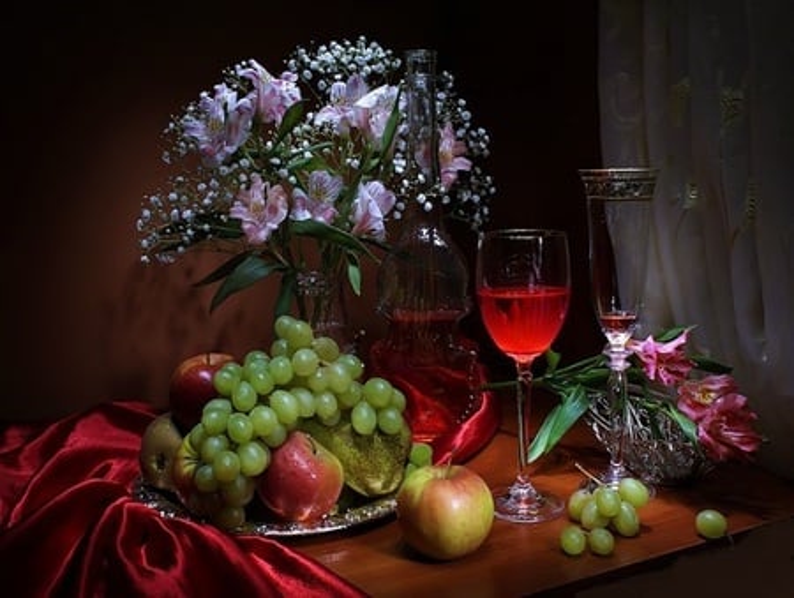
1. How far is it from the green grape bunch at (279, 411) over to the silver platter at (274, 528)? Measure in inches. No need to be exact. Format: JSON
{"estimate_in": 3}
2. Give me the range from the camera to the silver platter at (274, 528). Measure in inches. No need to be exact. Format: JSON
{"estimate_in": 42}
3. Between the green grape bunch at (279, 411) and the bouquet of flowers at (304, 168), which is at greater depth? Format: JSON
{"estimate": "bouquet of flowers"}
